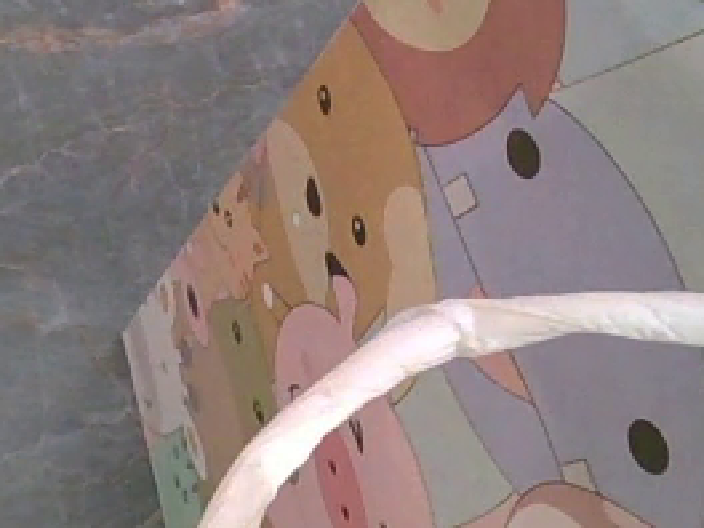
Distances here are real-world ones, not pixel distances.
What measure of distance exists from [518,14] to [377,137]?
1.47 inches

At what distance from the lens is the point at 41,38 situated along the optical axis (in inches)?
13.99

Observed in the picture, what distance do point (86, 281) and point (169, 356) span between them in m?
0.070

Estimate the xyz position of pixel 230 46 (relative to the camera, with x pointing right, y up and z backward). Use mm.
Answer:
(-45, 80, -382)

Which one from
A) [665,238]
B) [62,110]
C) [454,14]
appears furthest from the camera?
[62,110]

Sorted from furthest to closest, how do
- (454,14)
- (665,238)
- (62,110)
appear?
(62,110)
(454,14)
(665,238)

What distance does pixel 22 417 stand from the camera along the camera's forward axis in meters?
0.318

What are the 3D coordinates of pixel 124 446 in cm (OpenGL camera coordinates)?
(-7.2, -5.8, -32.7)

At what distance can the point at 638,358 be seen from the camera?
4.49 inches

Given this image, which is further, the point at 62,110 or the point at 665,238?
the point at 62,110

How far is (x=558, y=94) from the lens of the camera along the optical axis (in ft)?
0.385

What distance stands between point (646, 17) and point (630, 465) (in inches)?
1.88

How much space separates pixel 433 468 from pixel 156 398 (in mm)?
170

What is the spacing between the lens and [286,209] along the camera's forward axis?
186 mm

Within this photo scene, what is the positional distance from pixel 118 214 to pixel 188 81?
58mm

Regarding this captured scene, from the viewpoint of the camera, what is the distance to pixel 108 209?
347 millimetres

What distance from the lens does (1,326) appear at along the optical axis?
1.059 feet

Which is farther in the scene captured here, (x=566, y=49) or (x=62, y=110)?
(x=62, y=110)

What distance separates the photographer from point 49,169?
343 mm

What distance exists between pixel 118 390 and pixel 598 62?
0.819ft

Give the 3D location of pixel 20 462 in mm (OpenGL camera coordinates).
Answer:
(-102, -62, -314)

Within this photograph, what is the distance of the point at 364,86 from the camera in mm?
154
